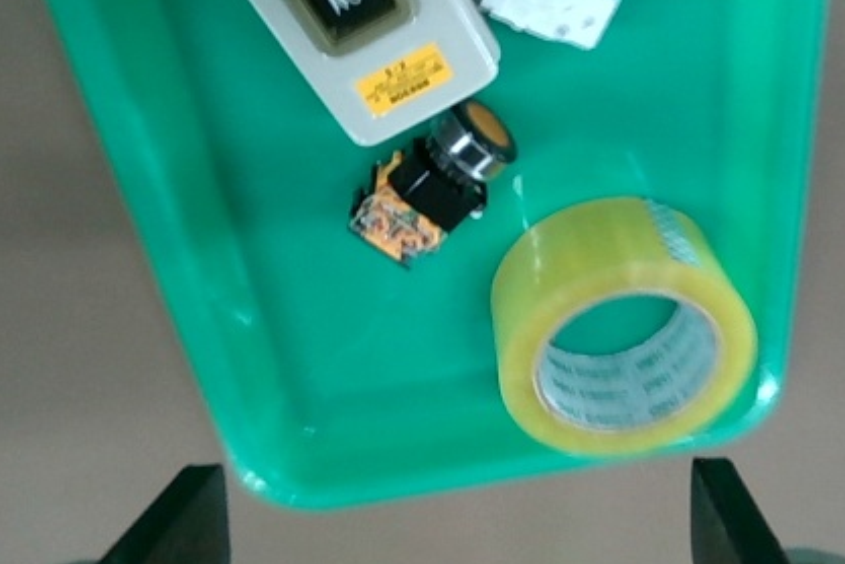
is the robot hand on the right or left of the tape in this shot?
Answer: left
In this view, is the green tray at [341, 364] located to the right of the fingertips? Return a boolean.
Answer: false
